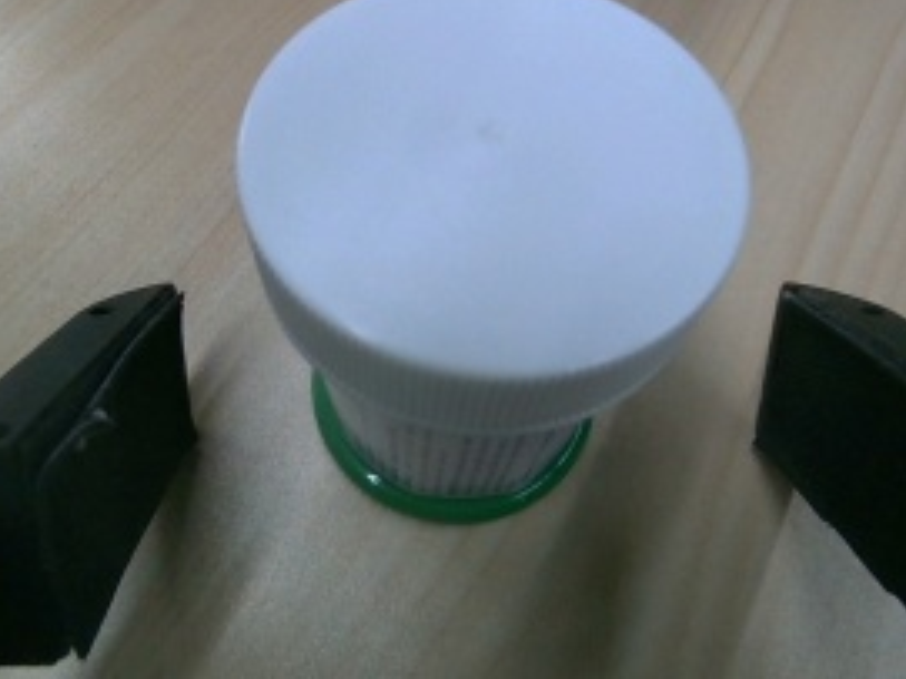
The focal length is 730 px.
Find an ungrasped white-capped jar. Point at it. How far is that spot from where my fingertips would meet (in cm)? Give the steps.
Where the fingertips would meet: pixel (466, 326), depth: about 11.4 cm
Ungrasped white-capped jar: pixel (493, 192), depth: about 5.7 cm
Ahead = object depth - fingertip depth = 5.7 - 11.4 = -5.7 cm
Right of the fingertips: about -0.3 cm
Down from the fingertips: about -1.4 cm
Distance = sqrt(ahead^2 + right^2 + down^2) = sqrt((-5.7)^2 + (-0.3)^2 + (-1.4)^2) = 5.9 cm
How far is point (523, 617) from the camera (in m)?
0.092
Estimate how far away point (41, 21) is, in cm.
14.0
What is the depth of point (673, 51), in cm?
6.3
